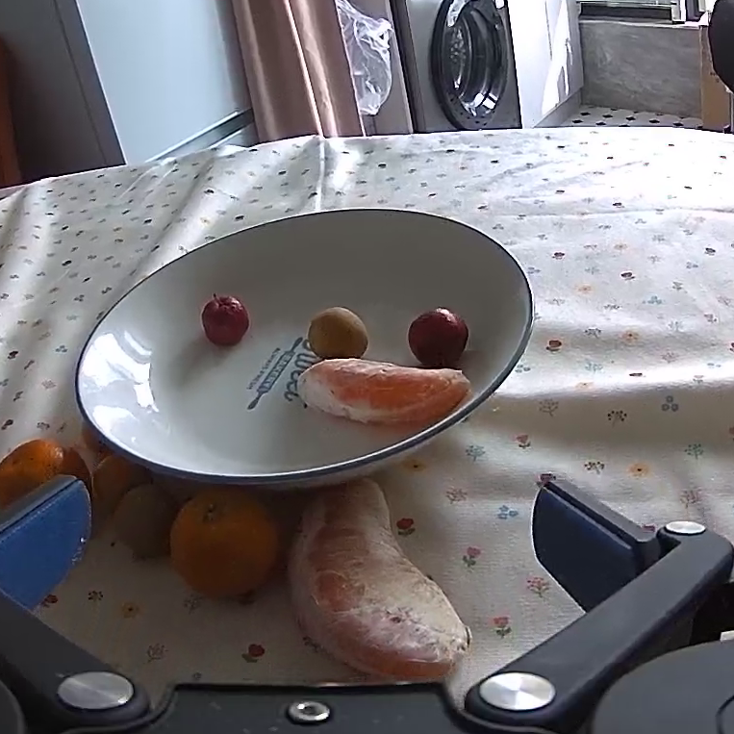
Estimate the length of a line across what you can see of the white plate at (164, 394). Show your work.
Real span ~ 19.8 cm
Opposite edges: (80, 405), (531, 297)
Span in the image = sqrt((531 - 80)**2 + (405 - 297)**2) = 464 px
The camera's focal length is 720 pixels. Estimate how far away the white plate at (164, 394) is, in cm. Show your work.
Depth = focal length * real span / span in the image = 720 * 19.8 / 464 = 30.7 cm
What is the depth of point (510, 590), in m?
0.221
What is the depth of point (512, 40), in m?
2.109
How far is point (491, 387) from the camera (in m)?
0.250
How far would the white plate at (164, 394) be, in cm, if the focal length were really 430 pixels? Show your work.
Depth = focal length * real span / span in the image = 430 * 19.8 / 464 = 18.3 cm
